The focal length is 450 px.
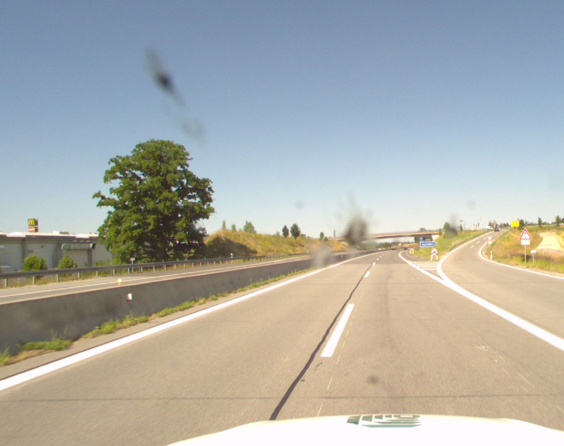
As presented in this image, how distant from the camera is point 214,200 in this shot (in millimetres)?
72280

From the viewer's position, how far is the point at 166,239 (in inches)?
2803

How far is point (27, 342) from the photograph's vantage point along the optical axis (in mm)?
7769

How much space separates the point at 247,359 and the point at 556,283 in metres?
14.8

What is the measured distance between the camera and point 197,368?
19.7 ft

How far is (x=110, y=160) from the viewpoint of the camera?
65130 mm

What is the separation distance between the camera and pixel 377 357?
5.95 m

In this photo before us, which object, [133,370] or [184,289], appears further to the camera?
[184,289]

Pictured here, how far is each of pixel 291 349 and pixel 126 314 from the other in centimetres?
496

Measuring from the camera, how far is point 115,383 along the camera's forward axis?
555 centimetres

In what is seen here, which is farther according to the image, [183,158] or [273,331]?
[183,158]

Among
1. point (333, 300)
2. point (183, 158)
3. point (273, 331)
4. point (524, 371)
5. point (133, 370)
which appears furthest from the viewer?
point (183, 158)

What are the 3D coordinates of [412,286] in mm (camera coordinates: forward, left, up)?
(16920, -5195, -2455)

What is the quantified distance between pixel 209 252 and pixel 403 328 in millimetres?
75074

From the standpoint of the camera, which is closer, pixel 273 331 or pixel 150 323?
pixel 273 331

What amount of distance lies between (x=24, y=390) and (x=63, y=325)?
329 cm

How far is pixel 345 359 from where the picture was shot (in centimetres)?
598

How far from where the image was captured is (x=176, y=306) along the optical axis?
12644 millimetres

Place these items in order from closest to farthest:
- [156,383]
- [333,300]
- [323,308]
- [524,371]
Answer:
[524,371] < [156,383] < [323,308] < [333,300]

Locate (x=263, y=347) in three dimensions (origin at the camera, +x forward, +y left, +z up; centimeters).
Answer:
(707, 23, -191)

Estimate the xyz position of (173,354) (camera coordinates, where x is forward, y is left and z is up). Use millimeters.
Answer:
(6881, 1496, -1898)

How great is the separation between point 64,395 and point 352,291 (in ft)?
38.2

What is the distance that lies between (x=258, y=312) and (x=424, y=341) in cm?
523
